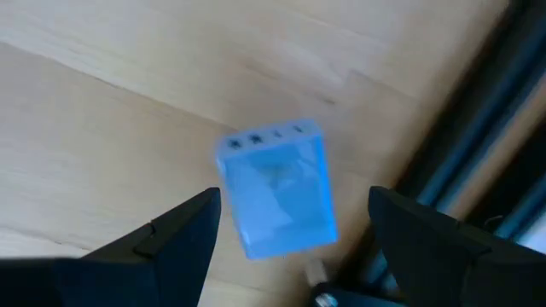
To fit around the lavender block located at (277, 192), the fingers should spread 4.6 cm.
